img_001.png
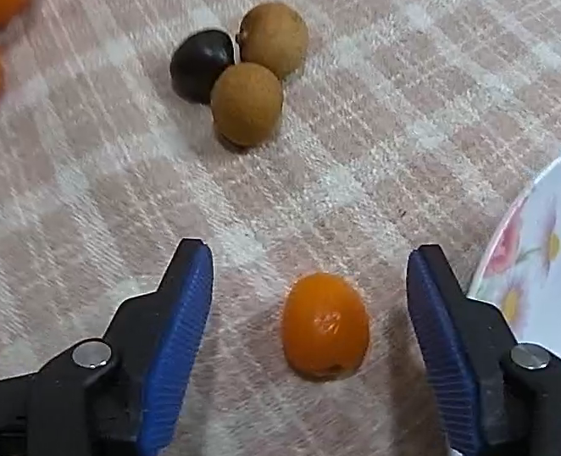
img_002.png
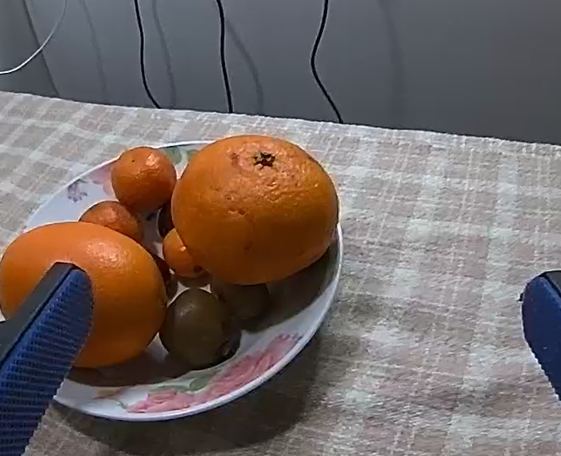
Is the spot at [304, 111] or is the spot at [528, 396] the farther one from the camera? The spot at [304, 111] is further.
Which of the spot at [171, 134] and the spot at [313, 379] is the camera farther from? The more distant is the spot at [171, 134].
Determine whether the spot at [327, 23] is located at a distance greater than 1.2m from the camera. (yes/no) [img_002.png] No
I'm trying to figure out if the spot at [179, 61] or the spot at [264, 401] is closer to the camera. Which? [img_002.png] The spot at [264, 401] is nearer.
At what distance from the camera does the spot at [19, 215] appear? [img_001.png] It's roughly 0.163m from the lens.
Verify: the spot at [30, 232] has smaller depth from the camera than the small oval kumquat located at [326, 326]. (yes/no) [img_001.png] No
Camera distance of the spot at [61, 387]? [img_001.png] I'd say 0.074m.
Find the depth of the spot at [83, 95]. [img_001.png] Around 0.184m.
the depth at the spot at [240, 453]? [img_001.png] Around 0.134m.
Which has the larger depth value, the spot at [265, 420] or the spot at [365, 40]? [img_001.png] Looks like the spot at [365, 40].
